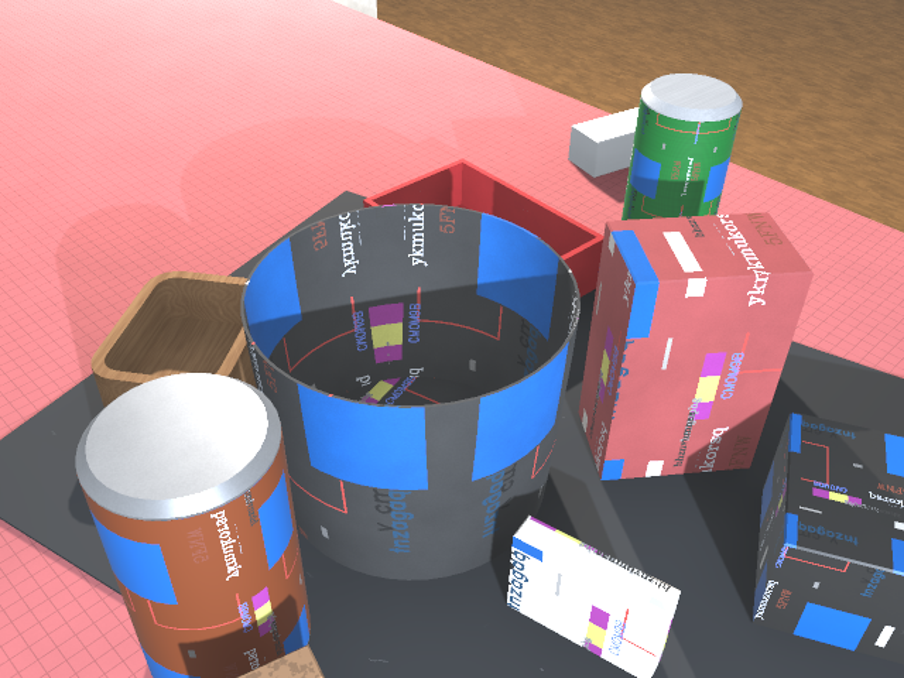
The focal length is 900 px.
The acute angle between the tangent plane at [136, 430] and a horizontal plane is 0 deg.
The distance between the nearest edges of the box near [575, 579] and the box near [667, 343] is 7.4 centimetres.
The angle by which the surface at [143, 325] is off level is 90 deg.
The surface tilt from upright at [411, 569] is 4 deg.
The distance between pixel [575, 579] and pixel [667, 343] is 10.9 centimetres.
